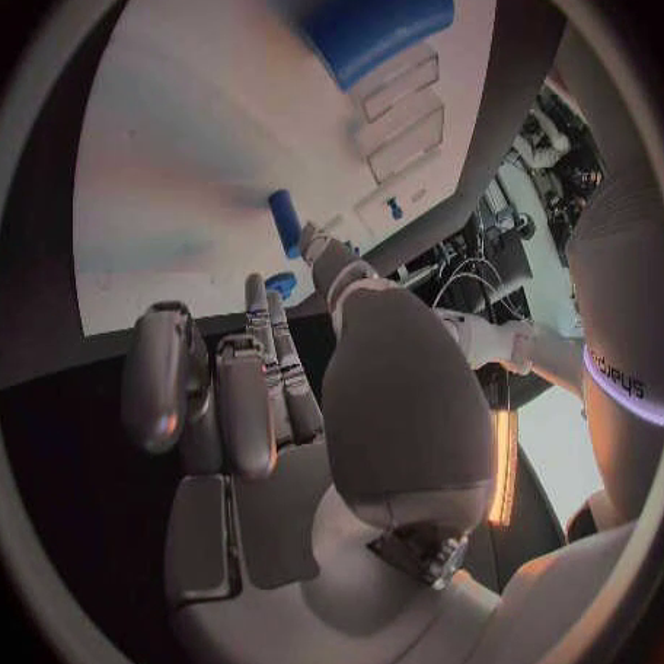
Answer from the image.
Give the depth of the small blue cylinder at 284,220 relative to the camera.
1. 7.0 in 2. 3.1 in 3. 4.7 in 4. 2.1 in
3
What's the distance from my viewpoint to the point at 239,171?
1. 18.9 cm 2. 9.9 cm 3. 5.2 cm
2
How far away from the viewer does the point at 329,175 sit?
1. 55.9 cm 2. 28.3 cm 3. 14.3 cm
3
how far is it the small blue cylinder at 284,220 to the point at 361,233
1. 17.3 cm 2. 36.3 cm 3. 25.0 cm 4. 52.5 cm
1
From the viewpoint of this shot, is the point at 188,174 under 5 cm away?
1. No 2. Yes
1
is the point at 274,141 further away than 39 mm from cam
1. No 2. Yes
2
